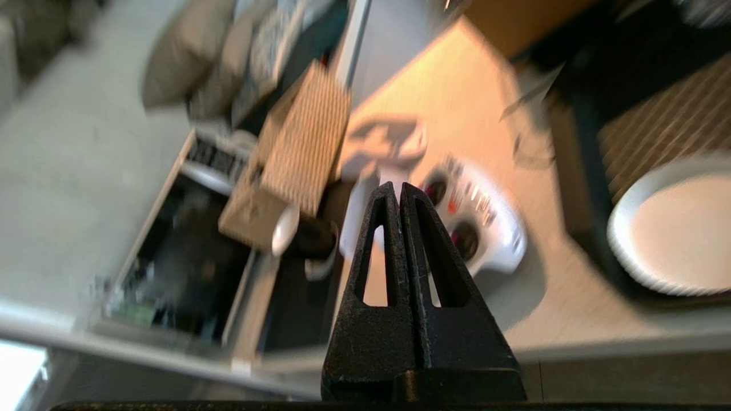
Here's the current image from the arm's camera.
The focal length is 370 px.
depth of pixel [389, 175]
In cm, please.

60.1

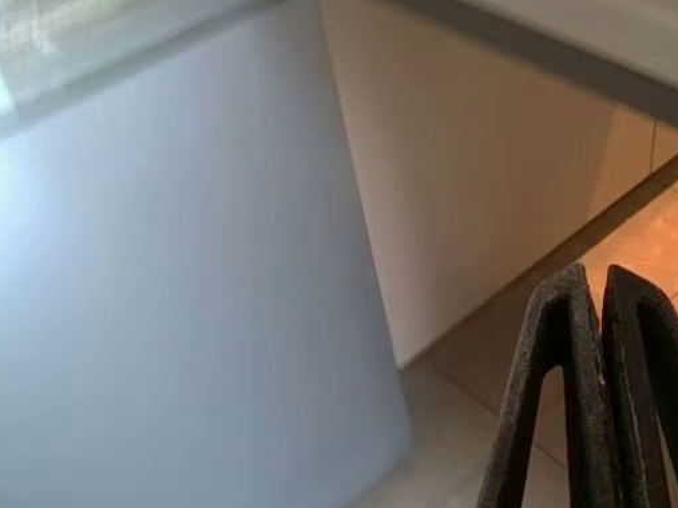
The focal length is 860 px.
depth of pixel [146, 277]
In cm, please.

80.7

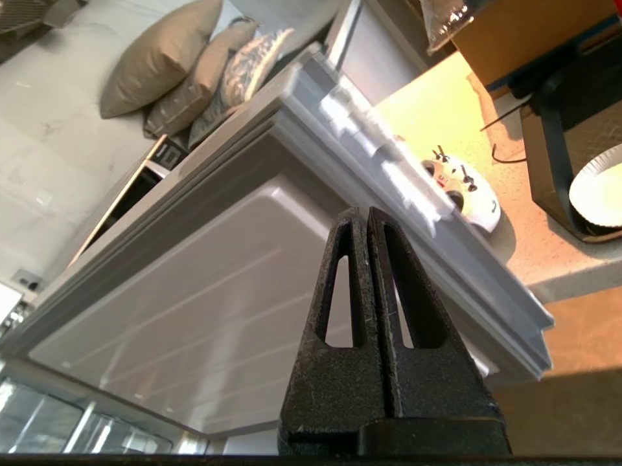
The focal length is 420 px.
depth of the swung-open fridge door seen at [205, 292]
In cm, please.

38.2

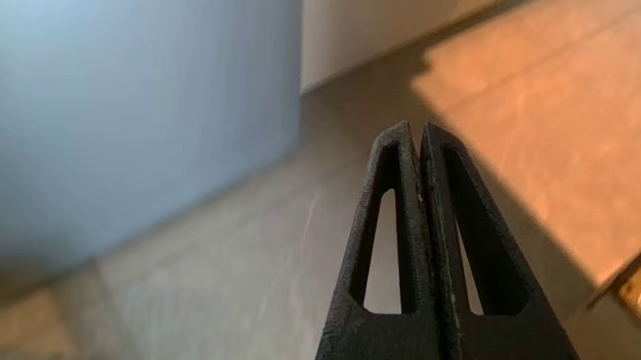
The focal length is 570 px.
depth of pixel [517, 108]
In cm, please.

133.3

